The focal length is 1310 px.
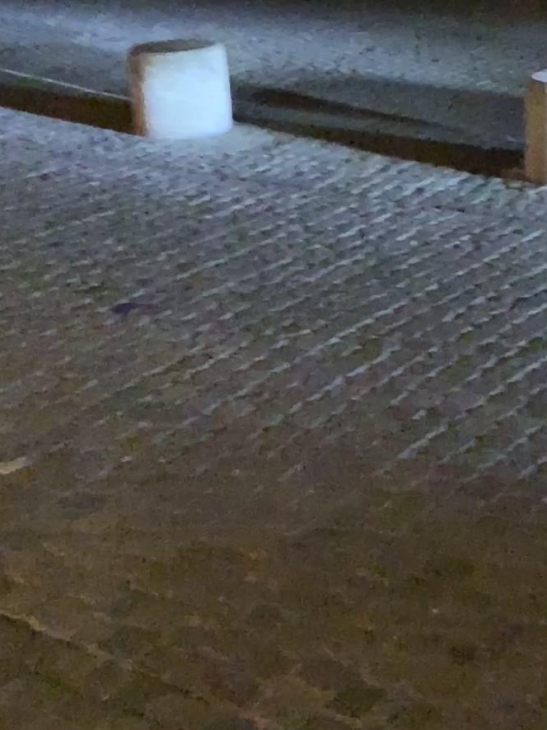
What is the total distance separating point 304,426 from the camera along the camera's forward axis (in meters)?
3.31

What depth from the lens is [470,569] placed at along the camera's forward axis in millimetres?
2648

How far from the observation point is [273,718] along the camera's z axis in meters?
2.27

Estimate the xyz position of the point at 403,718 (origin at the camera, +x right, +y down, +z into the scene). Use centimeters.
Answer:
(22, 61, 224)

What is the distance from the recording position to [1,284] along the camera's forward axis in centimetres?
451

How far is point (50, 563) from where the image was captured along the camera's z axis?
9.17 feet

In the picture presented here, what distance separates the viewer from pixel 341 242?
4789 mm

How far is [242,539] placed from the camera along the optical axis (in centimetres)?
283

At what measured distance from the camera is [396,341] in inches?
150

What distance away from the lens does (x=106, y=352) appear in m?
3.87
